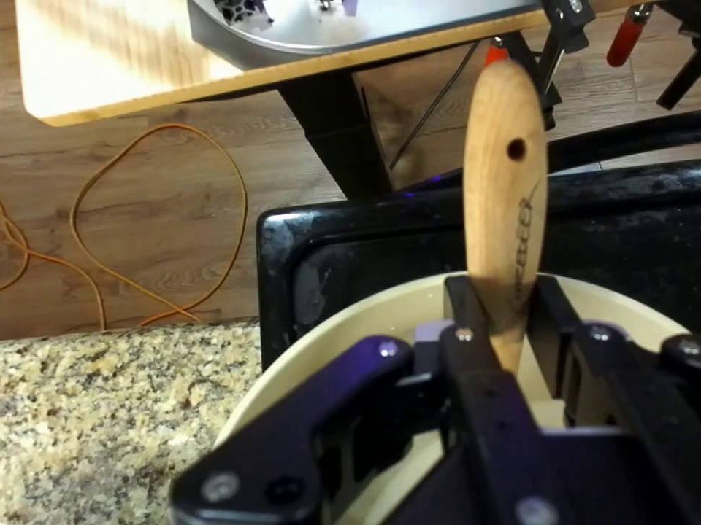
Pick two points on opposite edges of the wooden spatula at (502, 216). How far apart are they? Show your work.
True size ~ 2.3 cm
Opposite edges: (464, 216), (545, 216)
Size in the image = 545 - 464 = 81 px
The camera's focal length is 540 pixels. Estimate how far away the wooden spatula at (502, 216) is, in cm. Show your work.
Depth = focal length * true size / size in the image = 540 * 2.3 / 81 = 15.3 cm
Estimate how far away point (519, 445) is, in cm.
8.3
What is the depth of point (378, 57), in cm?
40.3
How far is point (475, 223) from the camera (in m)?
0.159
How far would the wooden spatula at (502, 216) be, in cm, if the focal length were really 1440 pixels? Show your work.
Depth = focal length * true size / size in the image = 1440 * 2.3 / 81 = 40.9 cm
